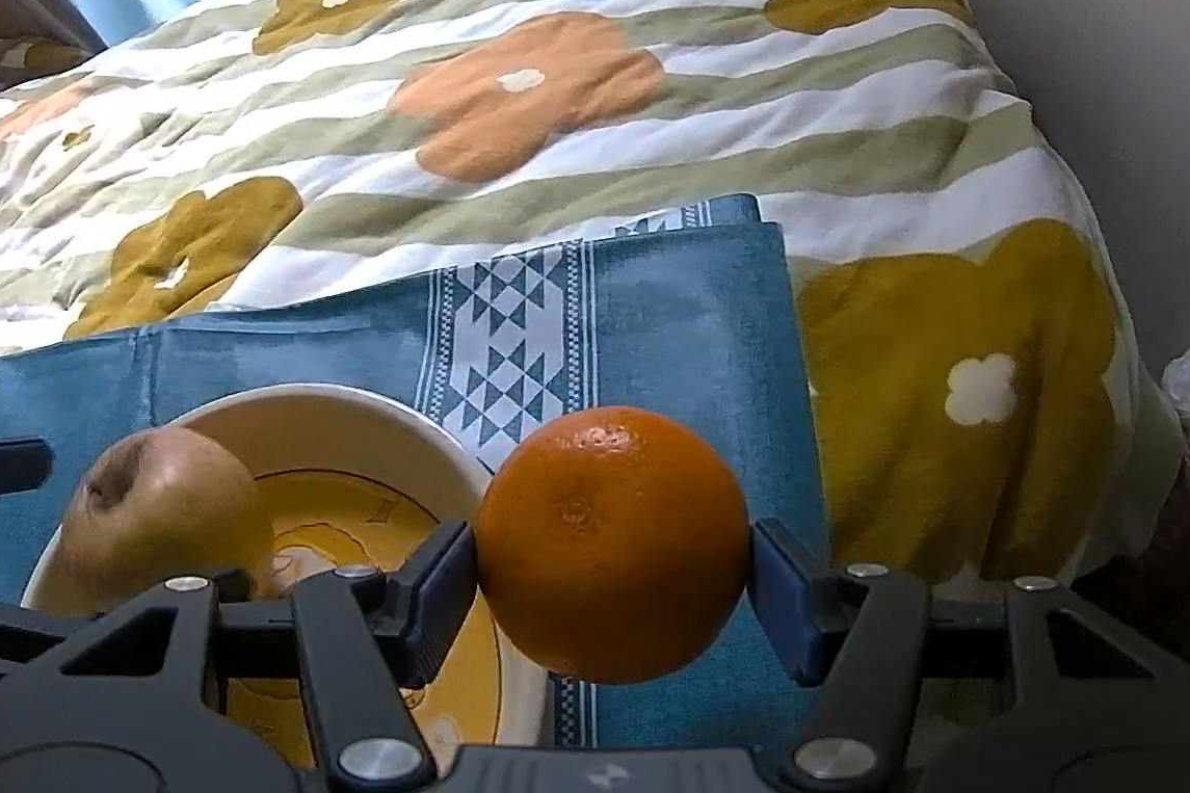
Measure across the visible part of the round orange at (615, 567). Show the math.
Real size ≈ 4.9 cm
Edges: (597, 409), (628, 681)
Apparent size = sqrt((628 - 597)^2 + (681 - 409)^2) = 274 px
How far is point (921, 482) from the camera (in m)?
0.44
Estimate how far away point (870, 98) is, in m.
0.63
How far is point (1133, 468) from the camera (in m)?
0.48
